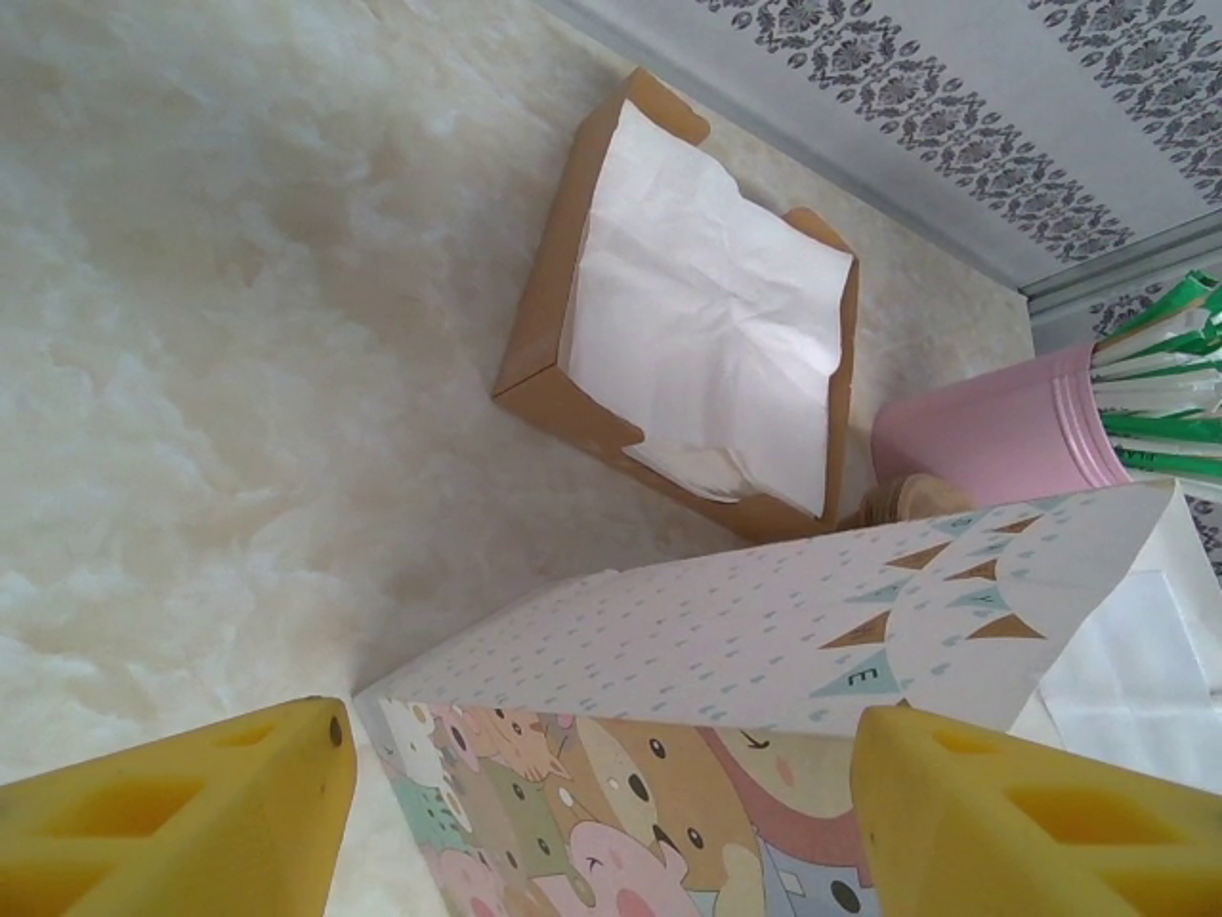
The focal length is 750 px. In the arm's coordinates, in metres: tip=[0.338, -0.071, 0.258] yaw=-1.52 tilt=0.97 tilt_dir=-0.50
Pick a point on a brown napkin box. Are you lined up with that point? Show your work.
Brown napkin box: pixel (697, 316)
Going straight down, the gripper lands at: (201, 719)
Error right in the image: about 0.210 m
Error up in the image: about 0.218 m
Image right, in the arm's axes = (cos(yaw), sin(yaw)) = (cos(-1.52), sin(-1.52)) = (0.051, -0.999)
Image up, in the arm's axes = (-sin(yaw), cos(yaw)) = (0.999, 0.051)
Move = error right * image right + error up * image up = 0.210 * (0.051, -0.999) + 0.218 * (0.999, 0.051) = (0.228, -0.199) m
Goal = tip + move = (0.338, -0.071) + (0.228, -0.199) = (0.566, -0.270) m
Length of the move = sqrt(0.228^2 + (-0.199)^2) = 0.303 m
Lined up (within 0.02 m)? 0.303 >= 0.02, so no
